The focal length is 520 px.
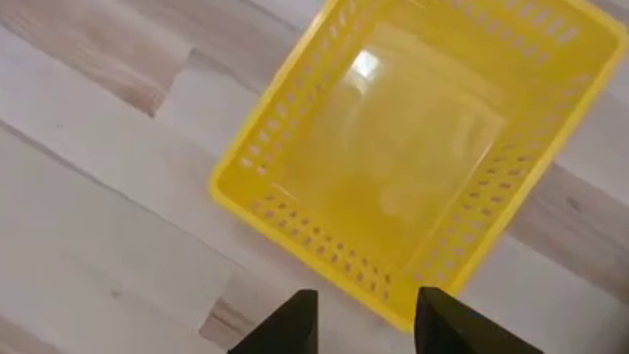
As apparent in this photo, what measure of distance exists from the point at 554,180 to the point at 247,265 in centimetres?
16.7

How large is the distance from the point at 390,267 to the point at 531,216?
78 millimetres

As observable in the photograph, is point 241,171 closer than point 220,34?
Yes

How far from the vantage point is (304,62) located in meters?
0.233

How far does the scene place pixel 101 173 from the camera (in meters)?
0.285

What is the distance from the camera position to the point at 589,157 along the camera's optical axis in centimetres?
26.9

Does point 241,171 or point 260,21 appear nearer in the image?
point 241,171

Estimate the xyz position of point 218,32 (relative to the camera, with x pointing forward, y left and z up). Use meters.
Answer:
(0.285, 0.051, 0.076)

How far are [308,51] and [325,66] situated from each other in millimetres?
30

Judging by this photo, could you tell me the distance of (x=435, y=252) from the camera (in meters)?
0.257

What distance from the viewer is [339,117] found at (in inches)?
10.96

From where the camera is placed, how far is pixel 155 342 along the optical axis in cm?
27.8

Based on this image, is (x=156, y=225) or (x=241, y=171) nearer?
(x=241, y=171)

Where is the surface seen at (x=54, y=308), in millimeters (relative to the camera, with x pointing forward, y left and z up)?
(282, 144, -73)

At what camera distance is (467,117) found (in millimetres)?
275

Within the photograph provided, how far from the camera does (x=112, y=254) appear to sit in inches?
11.11

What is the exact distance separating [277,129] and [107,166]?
0.103 metres

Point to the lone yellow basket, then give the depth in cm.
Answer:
(418, 123), 27.6 cm
